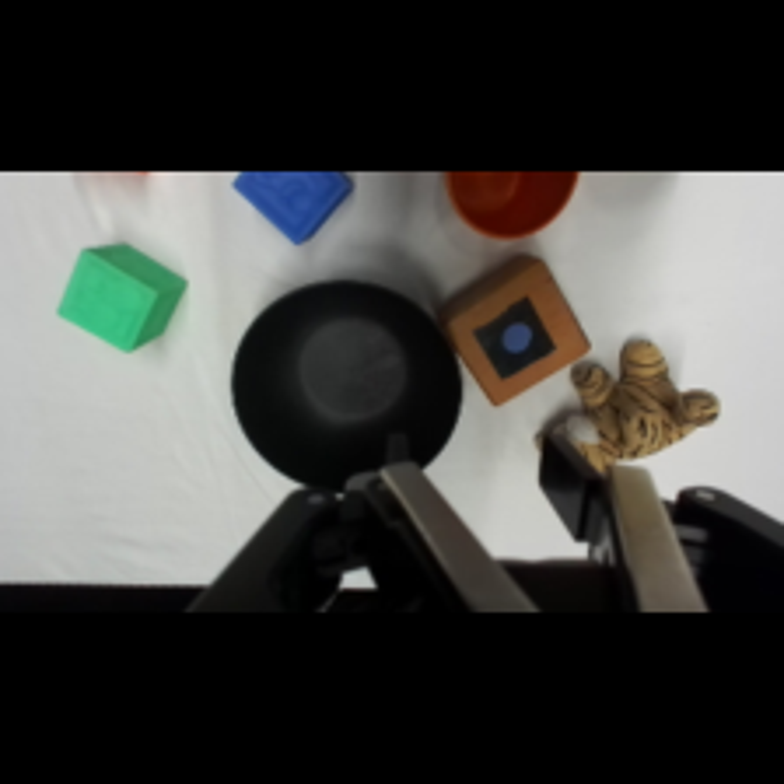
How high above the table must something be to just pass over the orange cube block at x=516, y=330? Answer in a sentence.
It reaches 3.8 centimeters.

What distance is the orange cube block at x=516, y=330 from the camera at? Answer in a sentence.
It's about 32.7 centimeters away.

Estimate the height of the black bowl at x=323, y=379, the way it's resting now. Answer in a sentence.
It's 5.5 centimeters tall.

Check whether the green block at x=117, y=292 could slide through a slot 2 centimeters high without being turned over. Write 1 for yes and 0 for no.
0

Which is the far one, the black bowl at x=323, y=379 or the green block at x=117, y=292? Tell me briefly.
The black bowl.

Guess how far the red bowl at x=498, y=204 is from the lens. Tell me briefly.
Close to 32.2 centimeters.

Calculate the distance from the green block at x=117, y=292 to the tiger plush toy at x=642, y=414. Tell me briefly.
Straight line: 41.4 centimeters.

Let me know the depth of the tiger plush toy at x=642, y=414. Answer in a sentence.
It's 34.9 centimeters away.

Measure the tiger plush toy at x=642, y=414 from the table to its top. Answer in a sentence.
It's 7.9 centimeters tall.

